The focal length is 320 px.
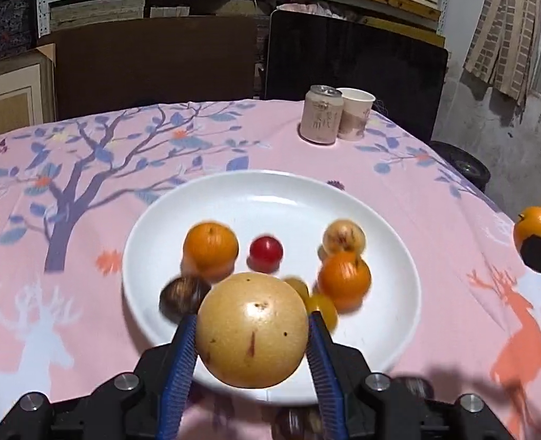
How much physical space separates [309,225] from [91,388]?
26.2 centimetres

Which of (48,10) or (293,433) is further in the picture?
(48,10)

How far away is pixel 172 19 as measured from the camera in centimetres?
105.7

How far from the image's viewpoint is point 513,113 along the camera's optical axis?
3.864 feet

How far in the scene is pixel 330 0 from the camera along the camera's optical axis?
120.7 cm

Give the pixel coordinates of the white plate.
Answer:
(392,315)

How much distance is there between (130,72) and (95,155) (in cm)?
88.3

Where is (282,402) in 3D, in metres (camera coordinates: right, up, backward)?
(0.008, -0.107, -0.169)

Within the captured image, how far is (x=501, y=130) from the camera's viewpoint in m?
1.272

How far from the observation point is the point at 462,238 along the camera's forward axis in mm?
370

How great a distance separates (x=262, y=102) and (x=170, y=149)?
271 millimetres

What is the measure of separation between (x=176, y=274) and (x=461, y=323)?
0.908ft

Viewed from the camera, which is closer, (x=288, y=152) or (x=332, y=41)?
(x=288, y=152)

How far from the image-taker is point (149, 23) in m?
1.034

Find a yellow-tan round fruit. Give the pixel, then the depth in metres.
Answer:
[252,330], 0.101 metres

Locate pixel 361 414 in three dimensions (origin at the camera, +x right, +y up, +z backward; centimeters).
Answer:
(2.3, -4.7, -6.7)

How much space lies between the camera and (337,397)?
0.239ft

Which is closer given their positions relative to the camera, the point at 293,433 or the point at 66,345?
the point at 293,433

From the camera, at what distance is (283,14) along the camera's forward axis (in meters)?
1.092
